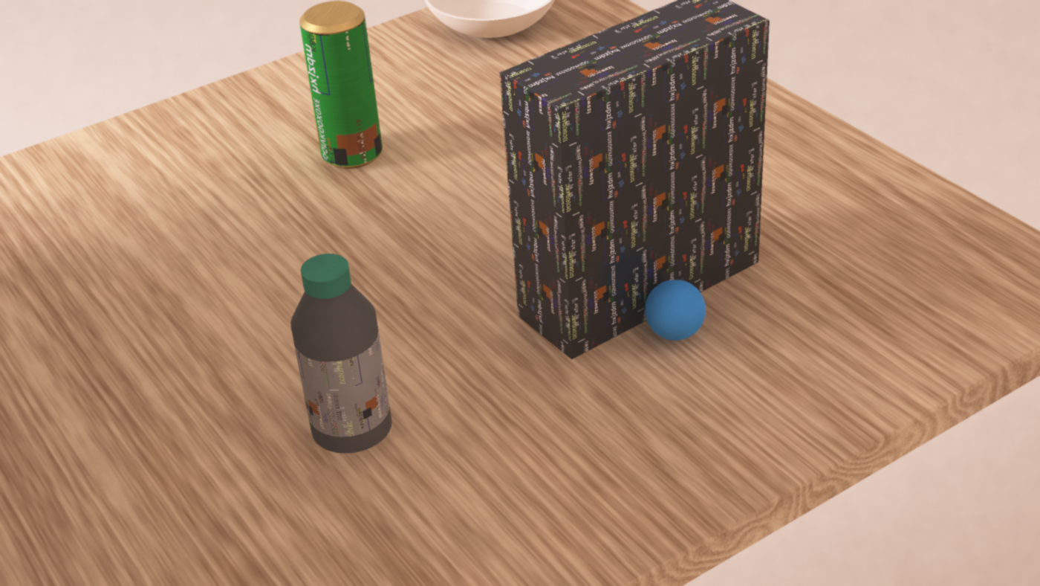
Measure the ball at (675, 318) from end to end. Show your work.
Real span: about 4.2 cm
Endpoints: (675, 279), (675, 340)
Apparent span = 340 - 279 = 61 px
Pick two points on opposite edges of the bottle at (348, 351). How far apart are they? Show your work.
Real span: about 5.4 cm
Endpoints: (297, 361), (380, 345)
Apparent span = sqrt((380 - 297)^2 + (361 - 345)^2) = 85 px
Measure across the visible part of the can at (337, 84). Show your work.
Real span: about 5.2 cm
Endpoints: (310, 89), (373, 79)
Apparent span = sqrt((373 - 310)^2 + (89 - 79)^2) = 64 px
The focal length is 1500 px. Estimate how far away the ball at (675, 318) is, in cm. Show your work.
Distance = focal length * real span / apparent span = 1500 * 4.2 / 61 = 103.3 cm
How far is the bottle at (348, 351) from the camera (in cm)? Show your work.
Distance = focal length * real span / apparent span = 1500 * 5.4 / 85 = 95.3 cm
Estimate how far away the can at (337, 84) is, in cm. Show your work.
Distance = focal length * real span / apparent span = 1500 * 5.2 / 64 = 121.9 cm
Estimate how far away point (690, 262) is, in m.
1.080
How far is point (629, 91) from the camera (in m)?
0.960
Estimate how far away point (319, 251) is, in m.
1.177
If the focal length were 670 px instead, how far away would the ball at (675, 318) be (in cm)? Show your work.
Distance = focal length * real span / apparent span = 670 * 4.2 / 61 = 46.1 cm
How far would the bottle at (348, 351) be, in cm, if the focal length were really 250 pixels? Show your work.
Distance = focal length * real span / apparent span = 250 * 5.4 / 85 = 15.9 cm
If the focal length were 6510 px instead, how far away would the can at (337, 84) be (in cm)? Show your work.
Distance = focal length * real span / apparent span = 6510 * 5.2 / 64 = 528.9 cm
